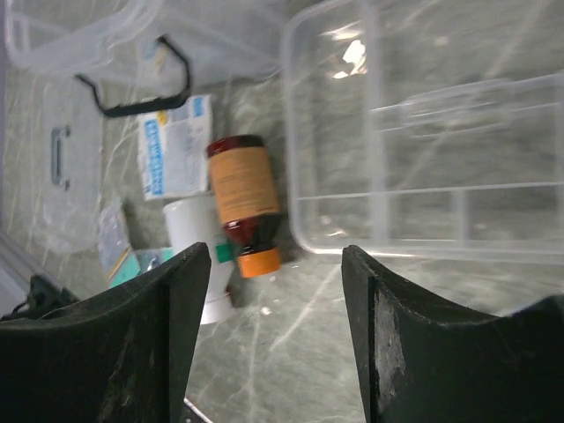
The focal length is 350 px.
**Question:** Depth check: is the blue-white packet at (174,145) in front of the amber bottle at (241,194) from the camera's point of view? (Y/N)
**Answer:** N

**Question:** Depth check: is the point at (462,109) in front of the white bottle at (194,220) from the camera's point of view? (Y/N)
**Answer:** Y

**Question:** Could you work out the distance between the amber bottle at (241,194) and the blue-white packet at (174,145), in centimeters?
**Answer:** around 10.9 centimeters

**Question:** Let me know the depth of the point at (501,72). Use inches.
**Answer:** around 7.2 inches

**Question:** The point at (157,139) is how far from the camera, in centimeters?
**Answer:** around 32.0 centimeters

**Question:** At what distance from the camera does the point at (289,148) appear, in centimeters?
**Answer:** around 25.6 centimeters

